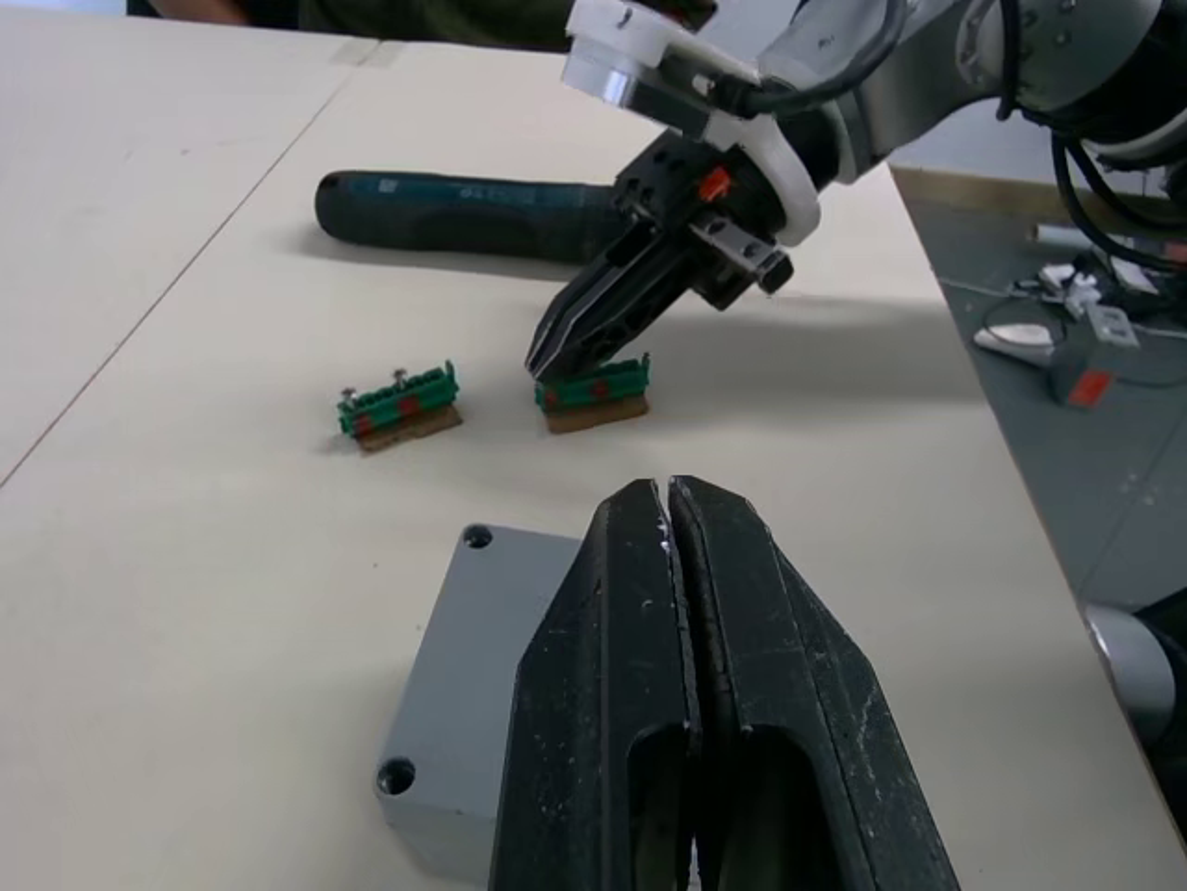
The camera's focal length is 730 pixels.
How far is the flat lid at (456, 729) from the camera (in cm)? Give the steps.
Actual span ≈ 8.0 cm
Endpoints: (422, 856), (512, 529)
Span in the image = sqrt((512 - 422)^2 + (856 - 529)^2) = 339 px
Distance from the camera = focal length * actual span / span in the image = 730 * 8.0 / 339 = 17.2 cm
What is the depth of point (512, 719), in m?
0.061
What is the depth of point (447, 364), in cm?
29.5
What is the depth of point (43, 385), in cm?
30.8
